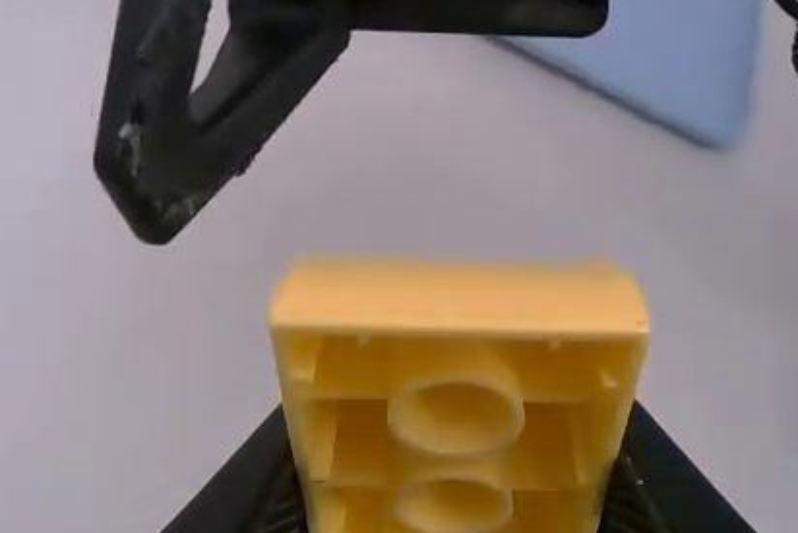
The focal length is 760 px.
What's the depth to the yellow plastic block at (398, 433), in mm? 74
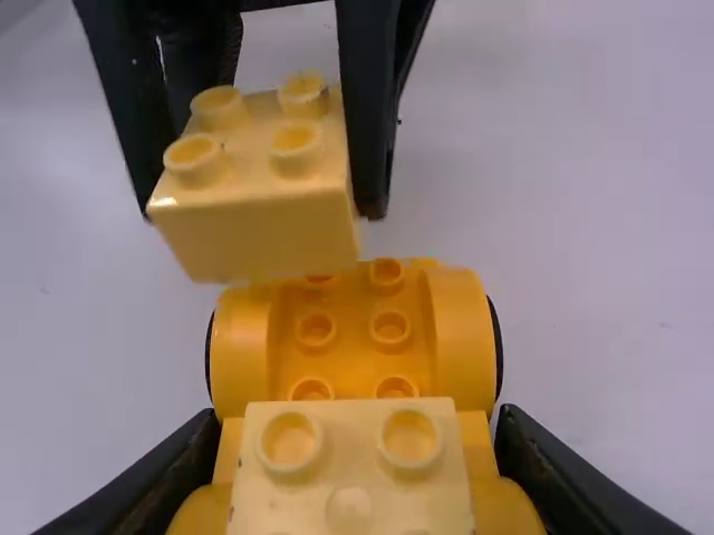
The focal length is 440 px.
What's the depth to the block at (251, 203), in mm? 71
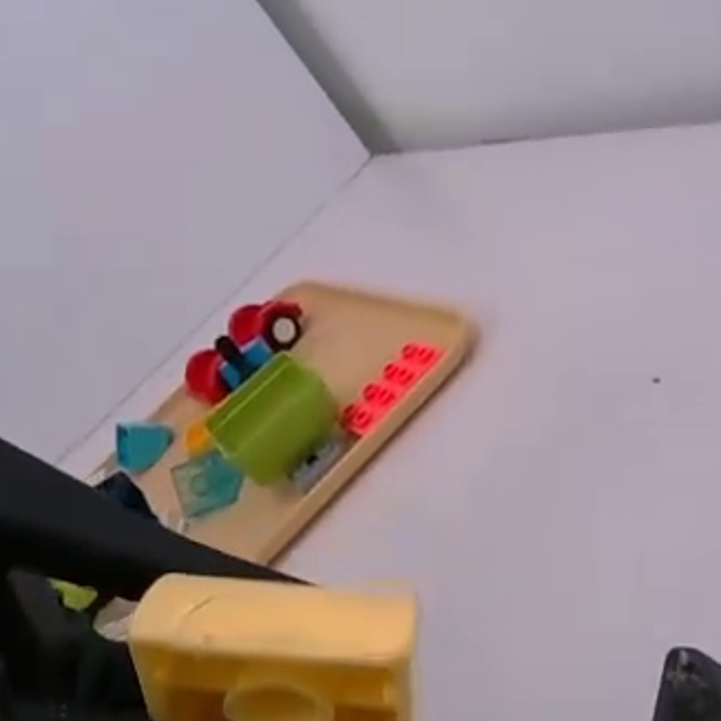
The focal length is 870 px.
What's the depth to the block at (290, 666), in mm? 95
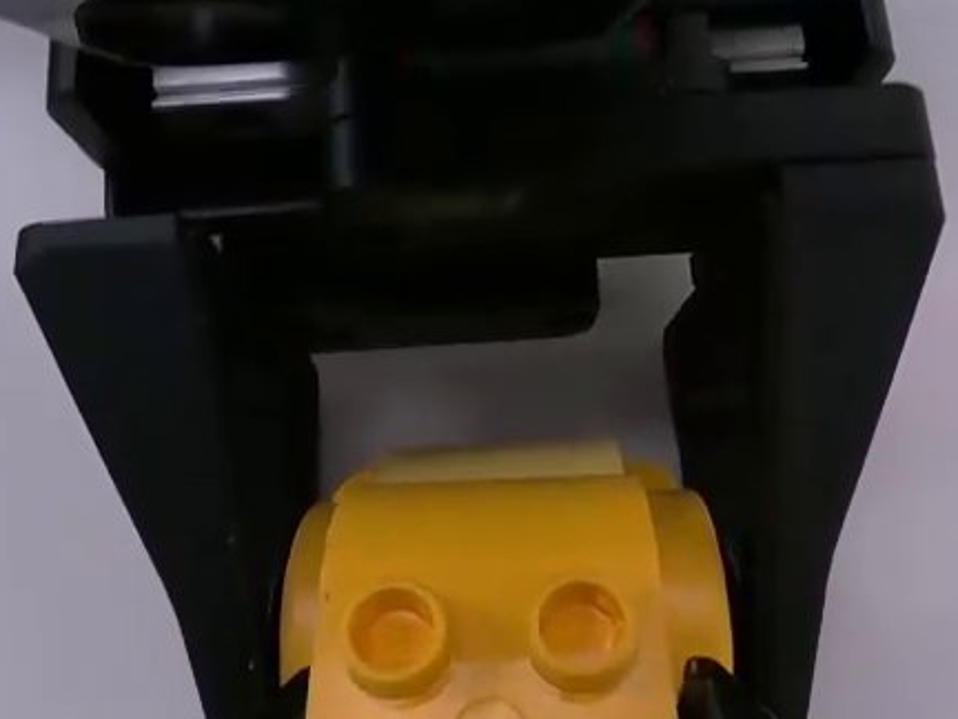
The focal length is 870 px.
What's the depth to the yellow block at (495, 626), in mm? 82
